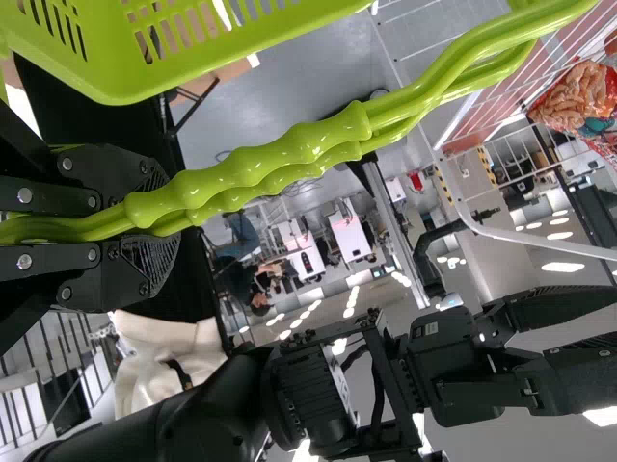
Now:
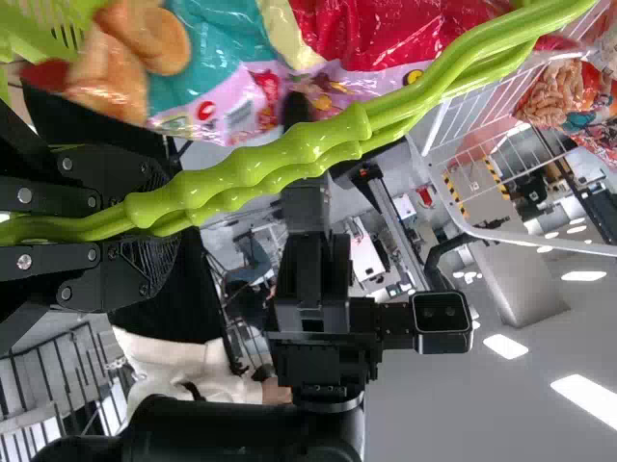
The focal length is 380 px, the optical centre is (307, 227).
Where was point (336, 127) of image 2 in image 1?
moved
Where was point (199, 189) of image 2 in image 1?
moved
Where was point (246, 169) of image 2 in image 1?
moved
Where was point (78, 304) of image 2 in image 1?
on the gripper
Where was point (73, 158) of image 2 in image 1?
on the gripper
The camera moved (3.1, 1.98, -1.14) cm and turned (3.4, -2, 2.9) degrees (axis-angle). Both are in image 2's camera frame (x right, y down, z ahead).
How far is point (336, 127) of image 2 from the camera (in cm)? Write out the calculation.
Match in image 1: it moved, so can't triangulate
Estimated depth ≈ 13.8 cm
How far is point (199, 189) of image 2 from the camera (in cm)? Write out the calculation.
Match in image 1: it moved, so can't triangulate
Estimated depth ≈ 13.8 cm
